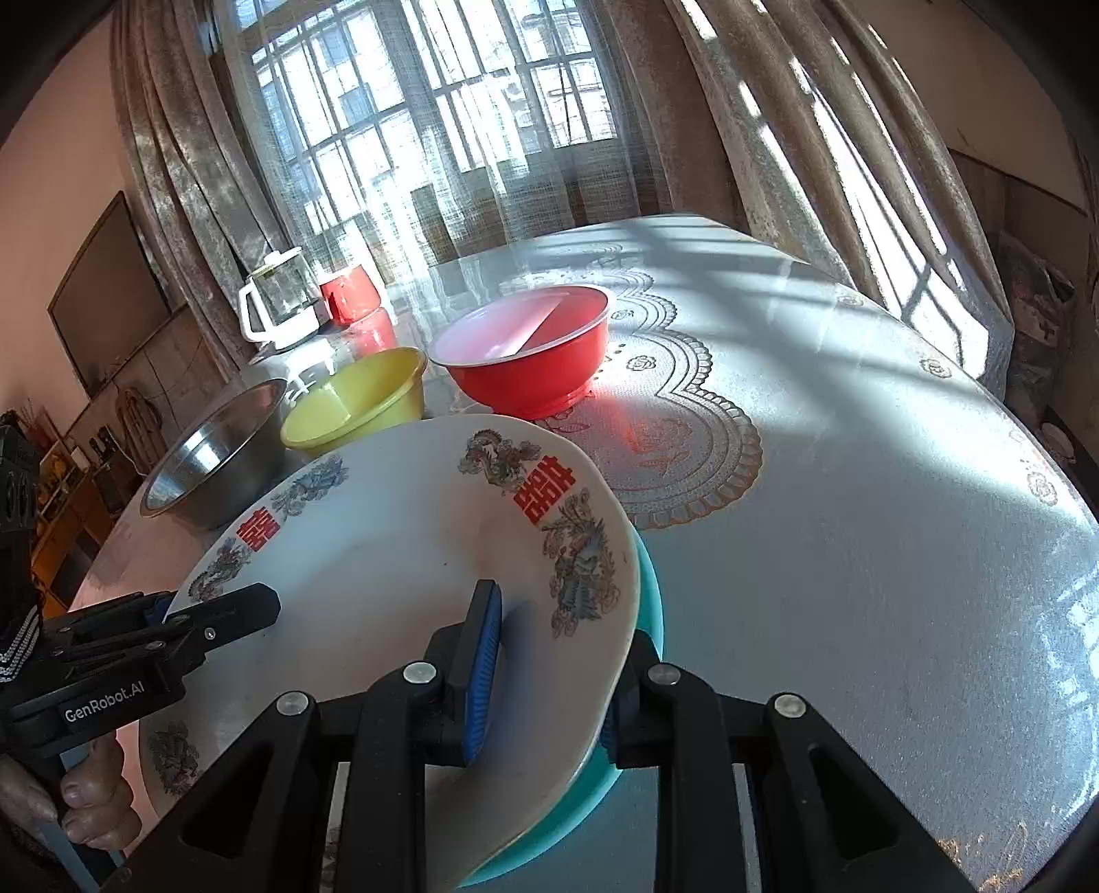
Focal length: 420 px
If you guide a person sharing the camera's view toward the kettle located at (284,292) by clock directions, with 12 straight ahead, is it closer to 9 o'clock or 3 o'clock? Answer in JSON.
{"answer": "9 o'clock"}
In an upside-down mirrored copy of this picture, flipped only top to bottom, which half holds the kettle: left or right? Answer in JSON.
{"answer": "left"}
